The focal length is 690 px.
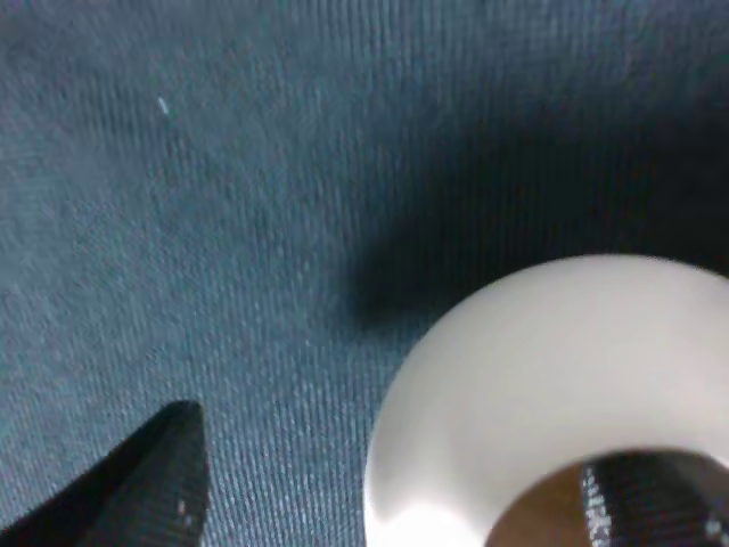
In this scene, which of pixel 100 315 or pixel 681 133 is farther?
pixel 100 315

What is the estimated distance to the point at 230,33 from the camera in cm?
13.7

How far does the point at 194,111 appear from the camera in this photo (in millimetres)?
145

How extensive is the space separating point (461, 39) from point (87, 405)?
128 millimetres

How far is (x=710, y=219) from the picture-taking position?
135mm

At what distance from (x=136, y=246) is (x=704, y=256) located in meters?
0.121

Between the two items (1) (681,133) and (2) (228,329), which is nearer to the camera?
(1) (681,133)

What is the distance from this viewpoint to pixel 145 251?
16.0 centimetres

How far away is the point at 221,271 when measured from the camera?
15.8cm

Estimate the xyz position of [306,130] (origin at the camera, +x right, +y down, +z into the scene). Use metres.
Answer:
(-0.011, -0.029, 0.142)

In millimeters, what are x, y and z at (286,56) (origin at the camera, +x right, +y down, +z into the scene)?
(-15, -42, 137)

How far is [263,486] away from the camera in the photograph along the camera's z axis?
0.180 metres

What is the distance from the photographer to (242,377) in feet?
0.553

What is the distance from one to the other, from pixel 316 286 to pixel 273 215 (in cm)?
1.9

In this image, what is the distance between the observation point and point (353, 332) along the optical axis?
0.159m

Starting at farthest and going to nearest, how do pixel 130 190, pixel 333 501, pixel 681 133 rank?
pixel 333 501, pixel 130 190, pixel 681 133

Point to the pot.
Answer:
[535,377]

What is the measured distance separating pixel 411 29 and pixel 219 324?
0.079 metres
